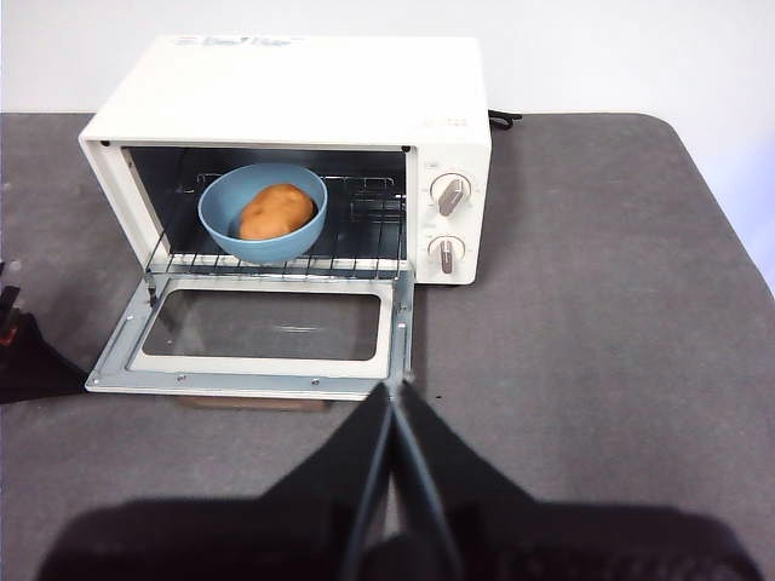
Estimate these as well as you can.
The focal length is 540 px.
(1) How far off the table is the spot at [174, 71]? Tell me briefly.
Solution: The spot at [174, 71] is 20.3 centimeters above the table.
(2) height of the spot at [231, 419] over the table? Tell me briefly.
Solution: Relative to the table, the height of the spot at [231, 419] is 0.0 centimeters.
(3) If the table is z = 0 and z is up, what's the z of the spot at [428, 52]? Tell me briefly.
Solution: Measured up from the table, the spot at [428, 52] is at 20.1 centimeters.
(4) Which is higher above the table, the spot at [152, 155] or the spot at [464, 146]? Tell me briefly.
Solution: The one that's higher is the spot at [464, 146].
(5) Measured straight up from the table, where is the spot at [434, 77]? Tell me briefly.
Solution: Relative to the table, the height of the spot at [434, 77] is 20.2 centimeters.
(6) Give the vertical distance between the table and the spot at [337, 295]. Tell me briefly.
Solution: Relative to the table, the height of the spot at [337, 295] is 0.0 centimeters.
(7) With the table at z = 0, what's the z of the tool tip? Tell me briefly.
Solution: The tool tip's height over the table is 34.7 centimeters.
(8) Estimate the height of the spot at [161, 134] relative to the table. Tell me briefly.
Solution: Measured up from the table, the spot at [161, 134] is at 20.3 centimeters.
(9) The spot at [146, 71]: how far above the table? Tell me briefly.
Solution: Relative to the table, the height of the spot at [146, 71] is 20.3 centimeters.
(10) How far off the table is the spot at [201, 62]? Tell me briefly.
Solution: Relative to the table, the height of the spot at [201, 62] is 20.3 centimeters.
